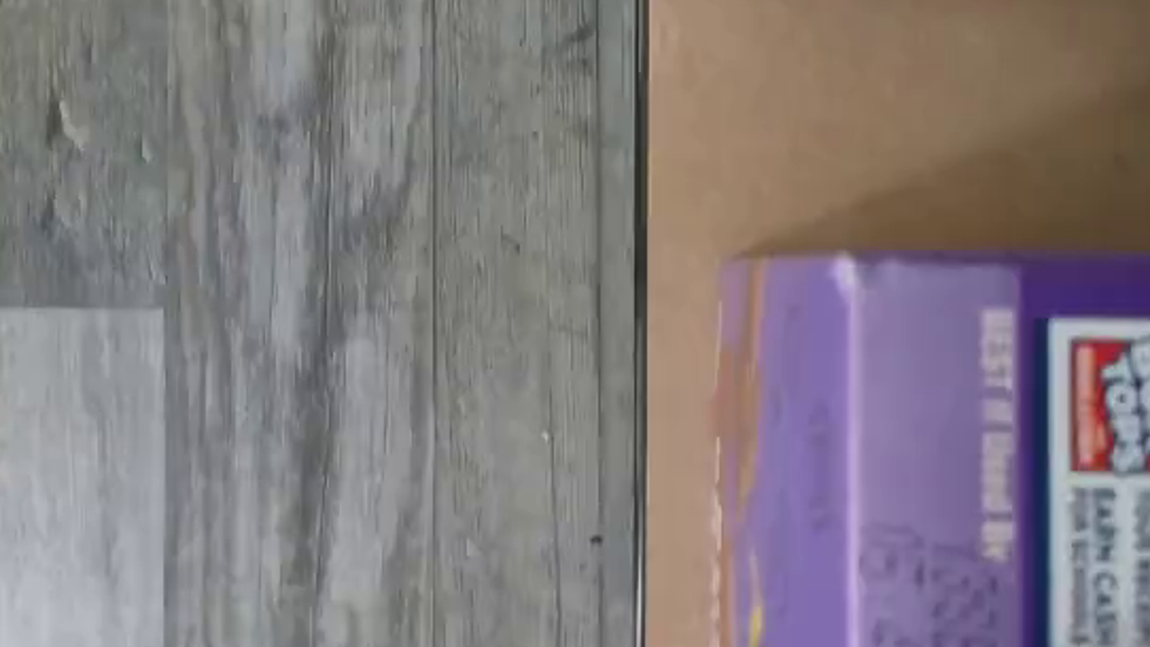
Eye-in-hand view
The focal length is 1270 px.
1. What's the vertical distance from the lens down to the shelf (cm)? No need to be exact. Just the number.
30
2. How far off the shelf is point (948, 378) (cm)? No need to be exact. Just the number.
20
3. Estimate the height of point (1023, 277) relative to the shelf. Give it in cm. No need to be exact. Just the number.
20
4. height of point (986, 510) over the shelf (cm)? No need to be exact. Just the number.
20
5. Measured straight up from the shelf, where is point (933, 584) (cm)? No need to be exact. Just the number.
20
